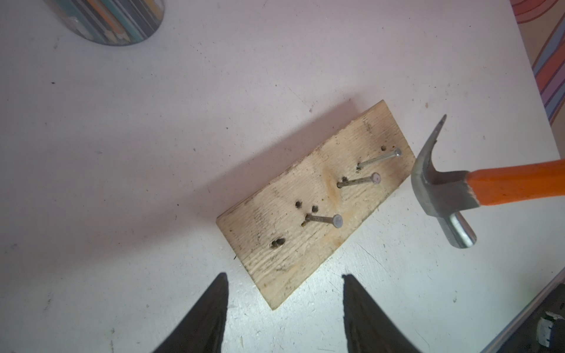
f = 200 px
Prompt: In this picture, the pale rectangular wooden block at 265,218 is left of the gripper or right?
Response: Left

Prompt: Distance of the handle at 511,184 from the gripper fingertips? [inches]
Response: Approximately 6.7 inches

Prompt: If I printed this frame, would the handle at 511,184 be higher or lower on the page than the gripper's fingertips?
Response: Higher

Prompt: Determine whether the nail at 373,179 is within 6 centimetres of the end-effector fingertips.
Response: No

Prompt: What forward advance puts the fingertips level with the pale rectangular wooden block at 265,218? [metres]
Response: Approximately 0.063 metres

